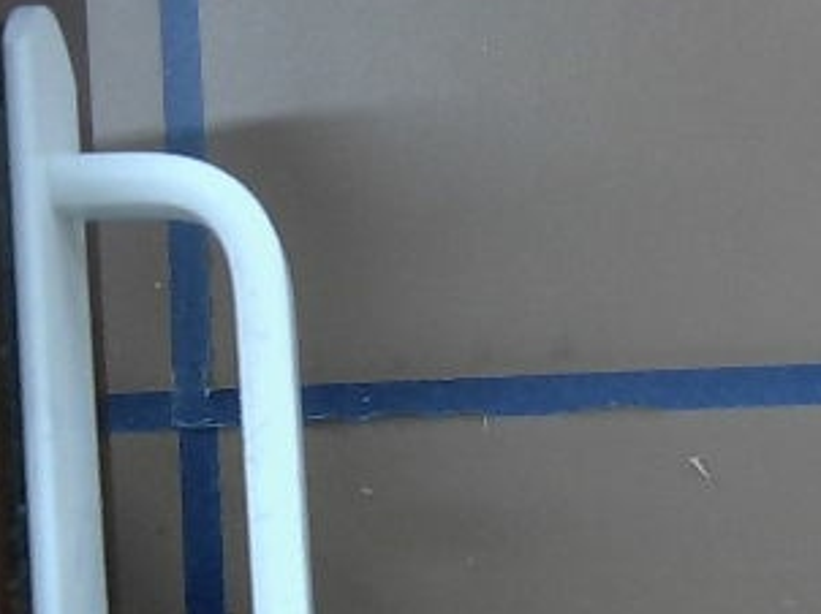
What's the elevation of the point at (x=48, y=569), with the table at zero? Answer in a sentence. Its height is 153 mm.
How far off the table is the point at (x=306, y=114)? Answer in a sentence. It's 0 mm up.
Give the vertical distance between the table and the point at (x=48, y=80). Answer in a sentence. It's 147 mm up.
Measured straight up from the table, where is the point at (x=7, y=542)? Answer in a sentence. It's 159 mm up.
